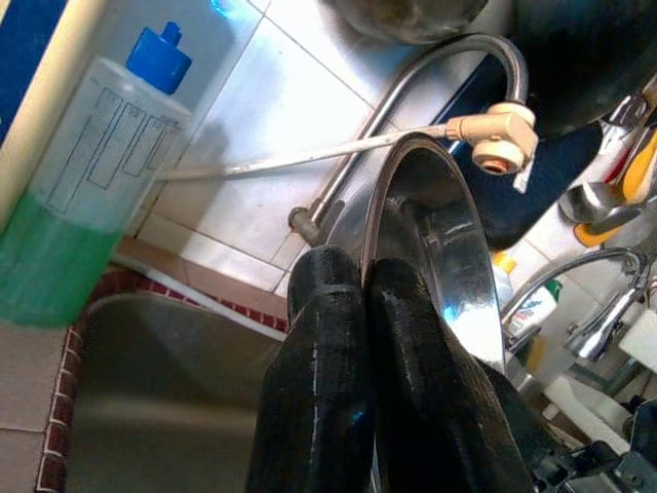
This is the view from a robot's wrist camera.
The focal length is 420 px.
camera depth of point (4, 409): 0.212 meters
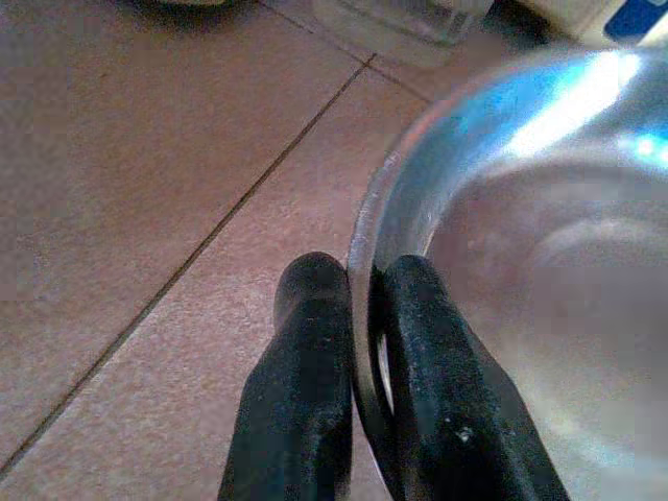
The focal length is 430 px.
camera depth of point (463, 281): 0.123 meters
